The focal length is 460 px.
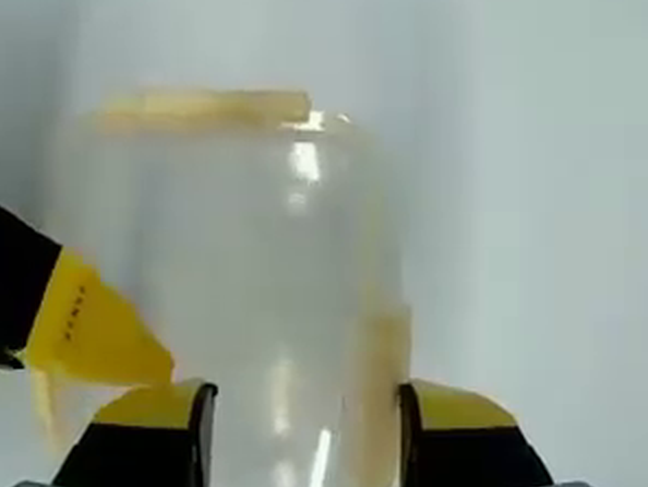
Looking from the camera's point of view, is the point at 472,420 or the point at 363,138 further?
the point at 363,138

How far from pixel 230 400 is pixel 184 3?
192 mm

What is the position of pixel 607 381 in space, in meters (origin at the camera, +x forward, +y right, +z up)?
(0.205, 0.151, -0.077)

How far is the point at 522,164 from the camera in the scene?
200 mm

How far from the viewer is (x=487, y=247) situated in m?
0.20

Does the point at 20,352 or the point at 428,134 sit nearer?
the point at 20,352

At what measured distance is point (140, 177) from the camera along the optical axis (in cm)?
20.0

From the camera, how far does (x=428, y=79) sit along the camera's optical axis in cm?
19.8

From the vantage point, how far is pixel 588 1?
19.6 cm

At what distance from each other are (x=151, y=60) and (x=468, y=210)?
0.16m

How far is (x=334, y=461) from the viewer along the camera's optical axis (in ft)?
0.67

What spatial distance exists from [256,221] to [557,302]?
0.15 metres

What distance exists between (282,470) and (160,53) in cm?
21.0

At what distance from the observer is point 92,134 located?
0.651ft

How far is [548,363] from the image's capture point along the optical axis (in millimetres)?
204

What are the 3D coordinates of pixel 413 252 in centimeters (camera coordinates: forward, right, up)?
(20.2, 3.9, -0.4)

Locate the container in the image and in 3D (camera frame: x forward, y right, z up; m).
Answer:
[230,265], at (0.201, -0.041, -0.010)
